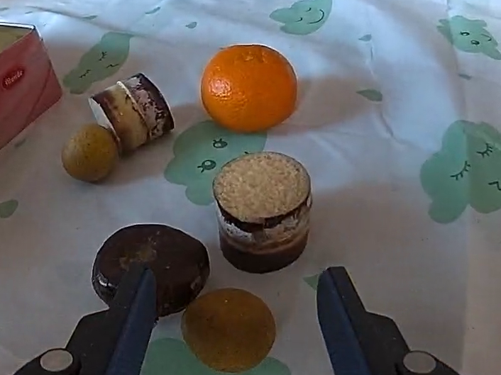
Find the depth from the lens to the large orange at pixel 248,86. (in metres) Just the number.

0.20

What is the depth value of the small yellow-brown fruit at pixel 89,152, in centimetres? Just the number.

19

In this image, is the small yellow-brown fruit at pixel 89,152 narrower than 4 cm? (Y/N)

Y

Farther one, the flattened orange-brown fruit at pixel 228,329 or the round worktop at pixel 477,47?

round worktop

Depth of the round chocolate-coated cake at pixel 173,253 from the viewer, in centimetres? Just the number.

14

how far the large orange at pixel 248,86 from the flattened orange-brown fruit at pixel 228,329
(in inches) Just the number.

4

